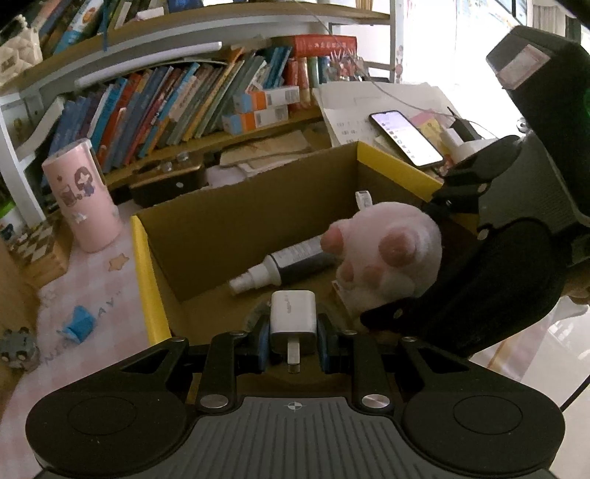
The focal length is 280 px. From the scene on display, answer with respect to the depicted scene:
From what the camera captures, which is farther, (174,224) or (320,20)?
(320,20)

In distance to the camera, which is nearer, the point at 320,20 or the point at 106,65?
the point at 106,65

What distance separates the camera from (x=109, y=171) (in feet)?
1.53

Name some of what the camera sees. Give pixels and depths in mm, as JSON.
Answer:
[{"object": "pink tumbler", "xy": [83, 195], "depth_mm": 292}, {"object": "open cardboard box", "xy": [258, 210], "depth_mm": 253}, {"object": "pink counter cloth", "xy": [92, 295], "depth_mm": 283}, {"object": "lit phone", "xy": [406, 138], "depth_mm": 435}, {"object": "white charger", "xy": [294, 320], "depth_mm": 130}, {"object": "spray bottle", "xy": [284, 264], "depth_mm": 264}]

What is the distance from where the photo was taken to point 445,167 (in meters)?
0.42

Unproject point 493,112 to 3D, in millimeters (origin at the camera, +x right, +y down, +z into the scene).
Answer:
(1338, -964, 1339)

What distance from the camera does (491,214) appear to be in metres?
0.12

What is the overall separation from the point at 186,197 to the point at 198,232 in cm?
3.6

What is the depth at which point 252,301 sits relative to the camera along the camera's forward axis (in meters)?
0.27

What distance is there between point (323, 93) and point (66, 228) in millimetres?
560

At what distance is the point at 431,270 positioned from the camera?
15.6 centimetres

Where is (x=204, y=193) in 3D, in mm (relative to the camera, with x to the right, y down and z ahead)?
(-77, -50, 215)

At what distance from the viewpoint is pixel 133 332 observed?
0.24 metres

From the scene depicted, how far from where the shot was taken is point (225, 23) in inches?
17.39

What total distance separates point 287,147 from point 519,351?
51.7cm

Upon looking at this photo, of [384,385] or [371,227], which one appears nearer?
[384,385]

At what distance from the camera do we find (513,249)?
0.09 metres

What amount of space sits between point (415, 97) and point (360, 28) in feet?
1.50
